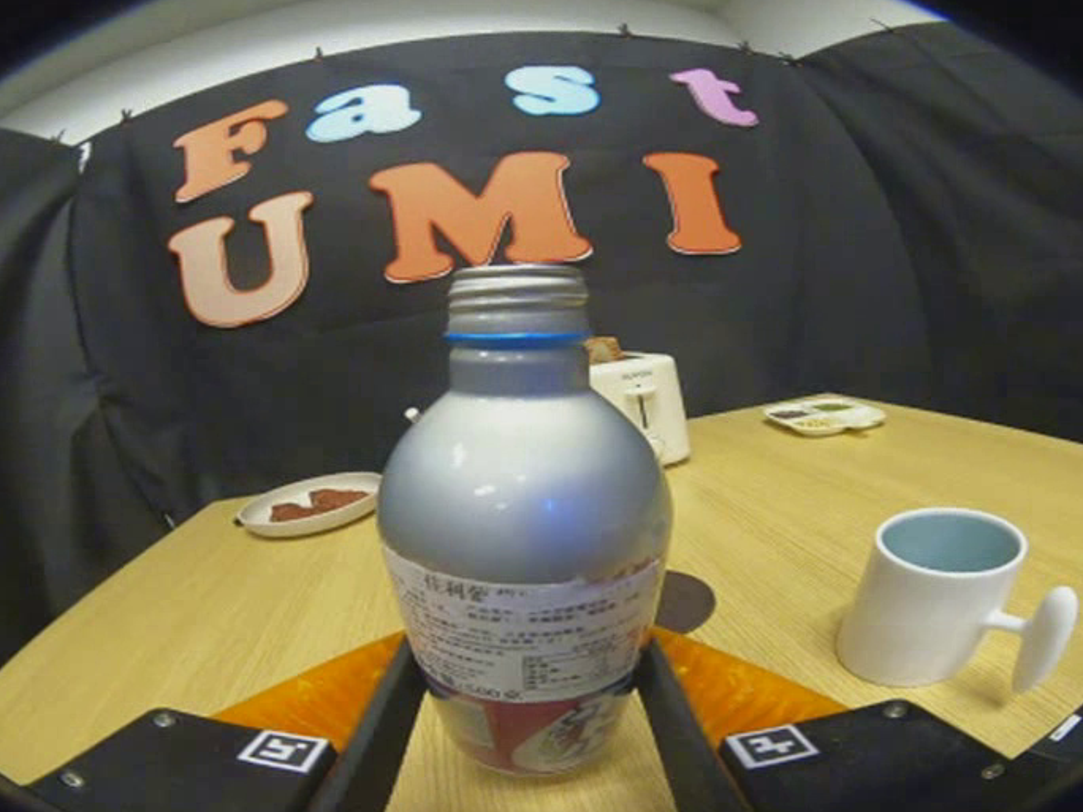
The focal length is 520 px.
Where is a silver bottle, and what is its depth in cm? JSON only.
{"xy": [526, 499], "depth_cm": 8.9}
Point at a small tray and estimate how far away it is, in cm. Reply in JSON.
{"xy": [825, 417], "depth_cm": 59.5}
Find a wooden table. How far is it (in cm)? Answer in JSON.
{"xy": [200, 626], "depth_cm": 35.4}
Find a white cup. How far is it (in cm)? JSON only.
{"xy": [936, 597], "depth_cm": 13.6}
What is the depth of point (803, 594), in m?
0.267
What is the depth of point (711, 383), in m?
0.795
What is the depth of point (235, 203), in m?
0.668
